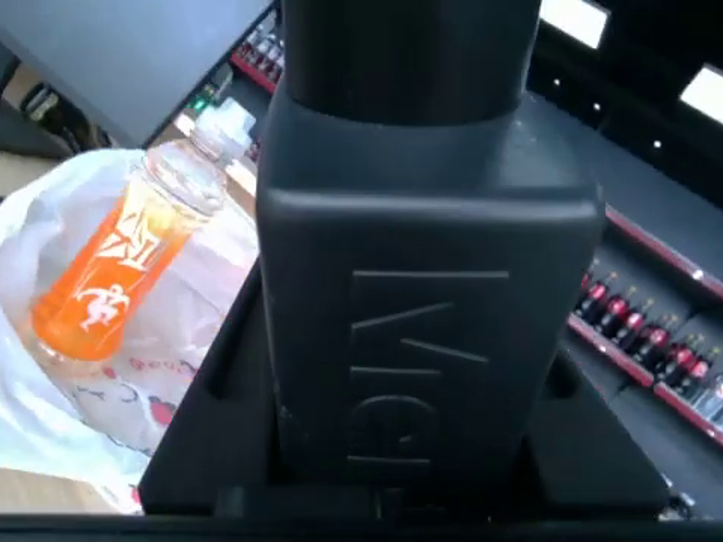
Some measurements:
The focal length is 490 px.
The point at (223, 444) appears at a camera distance of 7.0 cm.
The point at (302, 450) appears at a camera distance of 7.2 cm.
The point at (91, 356) appears at a camera distance of 35.3 cm.
The point at (544, 444) appears at a camera distance of 7.2 cm.
The point at (109, 494) appears at a camera distance of 28.2 cm.
The point at (44, 134) appears at a camera distance of 68.4 cm.
Taking depth into account, the point at (44, 134) and the point at (338, 232) are 80.2 cm apart.
The point at (91, 356) lies at a distance from the point at (302, 450) of about 34.2 cm.
